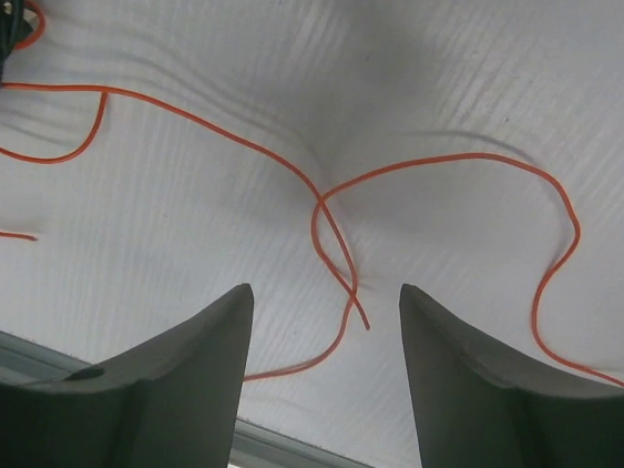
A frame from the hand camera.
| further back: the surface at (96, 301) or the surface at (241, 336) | The surface at (96, 301). |
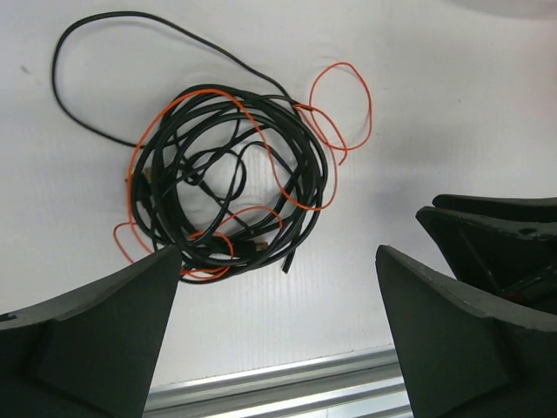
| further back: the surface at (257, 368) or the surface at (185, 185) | The surface at (257, 368). |
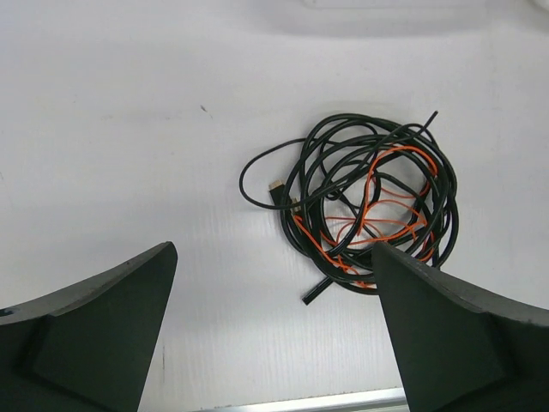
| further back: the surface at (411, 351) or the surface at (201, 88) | The surface at (201, 88). |
